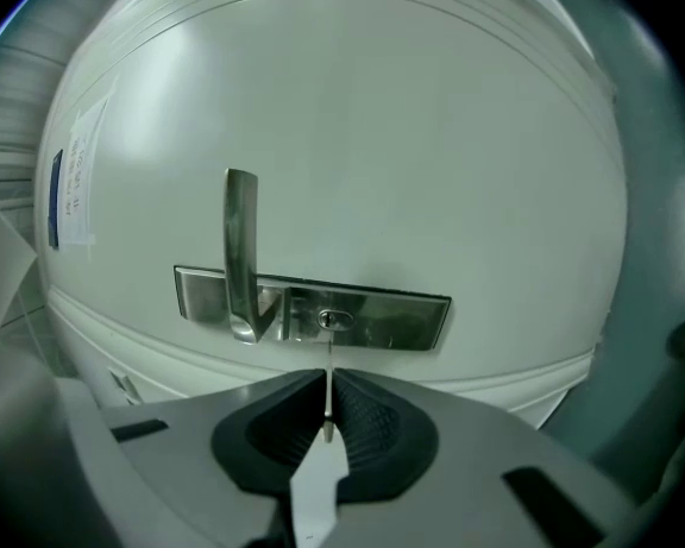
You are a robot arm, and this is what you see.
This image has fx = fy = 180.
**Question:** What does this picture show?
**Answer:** It shows a gripper holding a thin metal key up to the keyhole of a pale door with a metal lever handle.

**Question:** What's the camera depth reading for the surface at 207,164? Answer in a sentence.
**Answer:** Looking through the camera, the surface at 207,164 is about 14.7 cm away.

**Question:** What's the distance from my viewpoint to the surface at 365,207? Answer in a sentence.
**Answer:** From where the picture was taken, the surface at 365,207 is about 16.8 cm away.

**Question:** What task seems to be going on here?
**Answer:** Putting a key into a door lock

**Question:** Estimate the camera's range to the rectangular brushed-steel lock plate located at 390,319. Answer in a sentence.
**Answer:** From where the picture was taken, the rectangular brushed-steel lock plate located at 390,319 is about 19.1 cm away.

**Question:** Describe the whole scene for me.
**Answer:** A gripper with black, cupped fingertips holds a thin metal key in front of a pale door. The door has a shiny metal plate with a lever handle and a keyhole, and a sheet of paper with writing is stuck to it on the left. A blue-green surface runs along the right side of the view.

**Question:** Looking at this photo, what's the depth of the surface at 393,287? Answer in a sentence.
**Answer:** Along the camera's viewing axis, the surface at 393,287 is 18.9 cm out.

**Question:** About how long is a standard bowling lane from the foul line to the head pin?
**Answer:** About 60 feet (18 metres)

